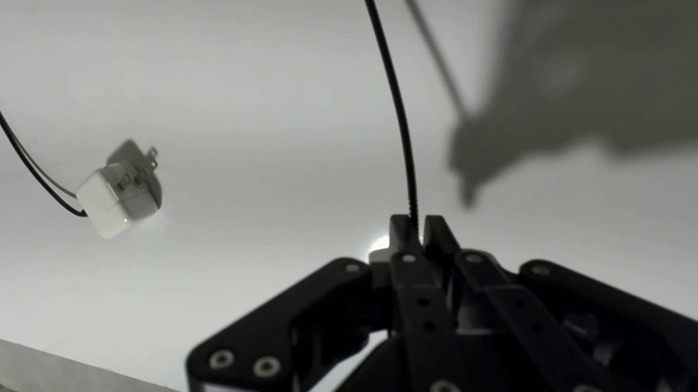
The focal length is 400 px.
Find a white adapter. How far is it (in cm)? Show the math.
Position in the image: (115, 196)
Edges: (86, 213), (144, 181)
Apparent span = √((144 - 86)² + (213 - 181)²) = 66 px
Real span ≈ 5.0 cm
Distance = focal length × real span / apparent span = 400 × 5.0 / 66 = 30.3 cm
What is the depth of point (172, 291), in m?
0.335
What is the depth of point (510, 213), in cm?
19.7
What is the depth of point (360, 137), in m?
0.217
